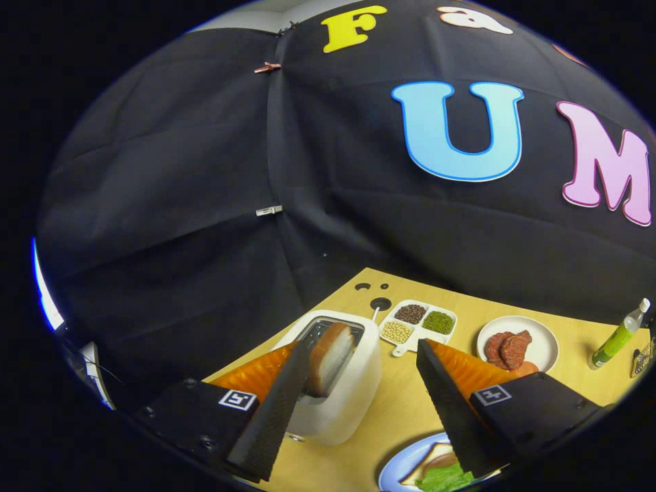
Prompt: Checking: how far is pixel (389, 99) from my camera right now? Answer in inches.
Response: 18.5

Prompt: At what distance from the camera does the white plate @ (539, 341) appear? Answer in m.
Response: 0.278

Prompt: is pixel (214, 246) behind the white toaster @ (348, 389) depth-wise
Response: Yes

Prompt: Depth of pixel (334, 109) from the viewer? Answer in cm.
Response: 59.0

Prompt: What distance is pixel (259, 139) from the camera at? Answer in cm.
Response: 69.0

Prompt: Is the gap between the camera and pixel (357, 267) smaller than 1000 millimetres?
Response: Yes

